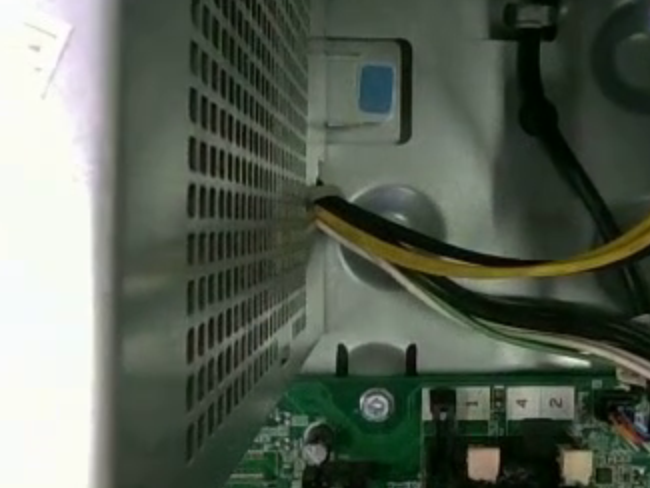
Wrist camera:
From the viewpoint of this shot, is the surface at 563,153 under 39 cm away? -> yes
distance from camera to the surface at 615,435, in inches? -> 7 in
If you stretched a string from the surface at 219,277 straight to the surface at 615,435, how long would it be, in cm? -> 14 cm
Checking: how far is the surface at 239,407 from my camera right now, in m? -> 0.09 m
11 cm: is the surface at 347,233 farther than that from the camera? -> yes
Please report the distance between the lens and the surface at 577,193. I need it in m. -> 0.20 m
